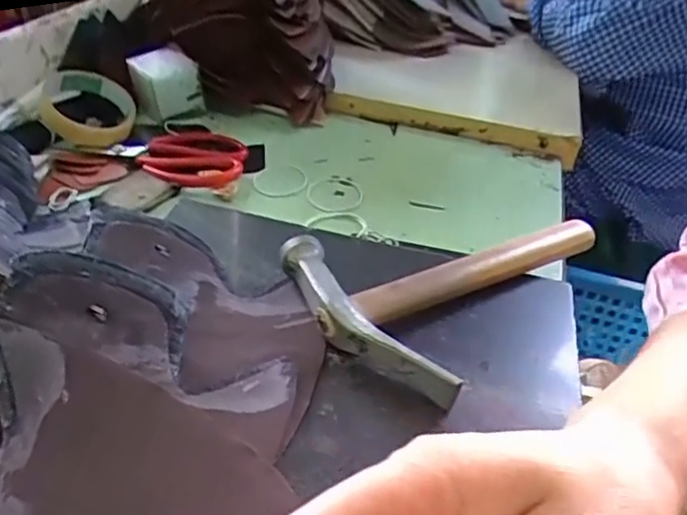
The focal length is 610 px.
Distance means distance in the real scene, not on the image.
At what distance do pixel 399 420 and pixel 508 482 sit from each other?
0.532 ft

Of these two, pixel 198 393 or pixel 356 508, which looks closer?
pixel 356 508

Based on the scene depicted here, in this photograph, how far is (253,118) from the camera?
66.7 centimetres

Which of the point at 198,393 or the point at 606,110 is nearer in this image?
the point at 198,393

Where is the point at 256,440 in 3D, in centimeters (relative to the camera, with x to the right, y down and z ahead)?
(-4.2, 8.7, 29.0)

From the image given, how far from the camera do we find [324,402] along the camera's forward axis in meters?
0.32

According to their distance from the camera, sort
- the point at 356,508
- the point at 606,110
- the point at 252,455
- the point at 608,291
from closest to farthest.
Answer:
the point at 356,508 → the point at 252,455 → the point at 608,291 → the point at 606,110

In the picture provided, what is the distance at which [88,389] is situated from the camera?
0.28 metres

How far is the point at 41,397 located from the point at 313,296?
0.511 feet

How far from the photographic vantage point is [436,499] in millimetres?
155

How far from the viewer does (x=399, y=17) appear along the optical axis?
776 mm

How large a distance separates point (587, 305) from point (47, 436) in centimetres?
62.5

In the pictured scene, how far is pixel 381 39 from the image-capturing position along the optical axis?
0.81 metres

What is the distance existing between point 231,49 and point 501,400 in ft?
1.55

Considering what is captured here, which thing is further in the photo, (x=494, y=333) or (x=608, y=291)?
(x=608, y=291)

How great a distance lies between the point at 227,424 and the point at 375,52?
0.62 meters

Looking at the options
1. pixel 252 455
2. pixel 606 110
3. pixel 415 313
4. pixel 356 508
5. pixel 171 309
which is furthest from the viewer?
pixel 606 110

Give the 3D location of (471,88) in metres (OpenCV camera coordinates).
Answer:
(0.154, -0.203, 0.734)

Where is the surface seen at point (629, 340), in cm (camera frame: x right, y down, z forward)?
(34.3, 10.0, 72.9)

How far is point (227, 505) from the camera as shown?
0.26 meters

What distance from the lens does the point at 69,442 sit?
263mm

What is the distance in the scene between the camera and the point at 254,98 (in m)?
0.67

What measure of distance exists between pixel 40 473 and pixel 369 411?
15.6 centimetres
